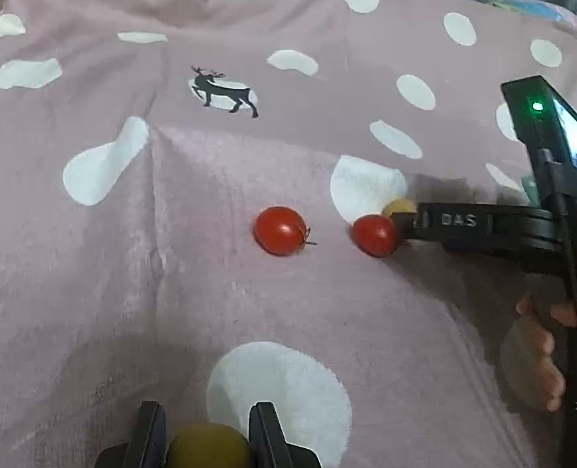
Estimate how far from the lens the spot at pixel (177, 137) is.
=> 9.7in
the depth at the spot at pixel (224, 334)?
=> 7.1in
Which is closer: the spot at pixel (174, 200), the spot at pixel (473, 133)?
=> The spot at pixel (174, 200)
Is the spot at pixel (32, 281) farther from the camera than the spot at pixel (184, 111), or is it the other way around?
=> The spot at pixel (184, 111)
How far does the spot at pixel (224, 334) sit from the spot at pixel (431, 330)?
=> 5.3in
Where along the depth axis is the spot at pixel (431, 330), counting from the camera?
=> 9.4in
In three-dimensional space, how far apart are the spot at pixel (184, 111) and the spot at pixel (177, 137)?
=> 3.4in
